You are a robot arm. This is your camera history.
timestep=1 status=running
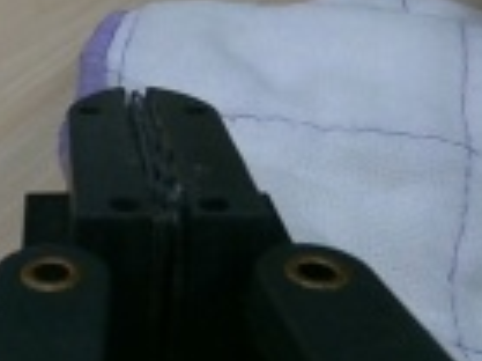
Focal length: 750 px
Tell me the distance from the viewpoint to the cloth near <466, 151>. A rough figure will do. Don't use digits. Seven inches
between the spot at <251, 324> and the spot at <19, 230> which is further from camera The spot at <19, 230>
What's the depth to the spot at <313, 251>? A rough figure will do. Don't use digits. Three inches
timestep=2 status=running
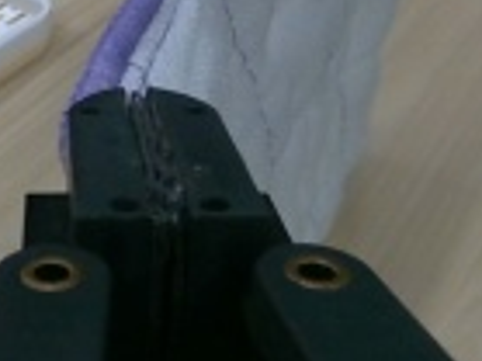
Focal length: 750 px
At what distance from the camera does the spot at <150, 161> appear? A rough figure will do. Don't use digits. Four inches
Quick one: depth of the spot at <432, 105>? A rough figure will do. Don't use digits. Nineteen inches
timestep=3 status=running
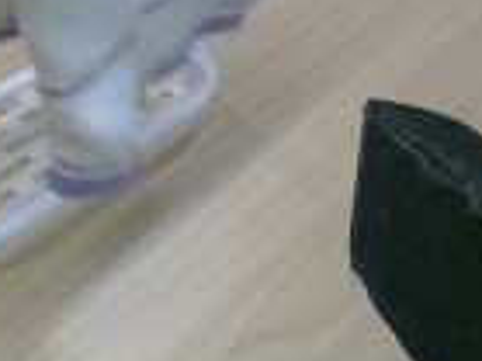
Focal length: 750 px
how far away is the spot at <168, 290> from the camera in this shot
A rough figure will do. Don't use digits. Twelve inches
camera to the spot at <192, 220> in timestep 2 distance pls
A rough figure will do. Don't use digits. Three inches
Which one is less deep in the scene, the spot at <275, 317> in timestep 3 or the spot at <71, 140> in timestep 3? The spot at <71, 140> in timestep 3
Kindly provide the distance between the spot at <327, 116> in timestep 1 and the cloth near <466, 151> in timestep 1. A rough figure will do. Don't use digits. One inch
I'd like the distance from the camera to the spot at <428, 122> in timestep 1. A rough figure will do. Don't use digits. Seven inches
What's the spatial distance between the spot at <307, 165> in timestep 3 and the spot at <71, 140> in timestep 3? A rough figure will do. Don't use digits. Seven inches
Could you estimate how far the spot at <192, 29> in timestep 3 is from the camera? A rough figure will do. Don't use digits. Ten inches
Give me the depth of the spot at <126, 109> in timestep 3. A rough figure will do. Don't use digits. Eight inches
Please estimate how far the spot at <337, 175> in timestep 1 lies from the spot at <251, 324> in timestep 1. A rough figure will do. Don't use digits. Four inches
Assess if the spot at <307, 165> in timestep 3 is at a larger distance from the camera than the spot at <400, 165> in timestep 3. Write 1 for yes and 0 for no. 1
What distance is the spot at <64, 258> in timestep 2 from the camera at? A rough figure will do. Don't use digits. Three inches
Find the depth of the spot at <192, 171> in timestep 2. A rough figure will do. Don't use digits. Three inches
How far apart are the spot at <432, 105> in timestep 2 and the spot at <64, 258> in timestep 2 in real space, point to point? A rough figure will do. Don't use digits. Seventeen inches
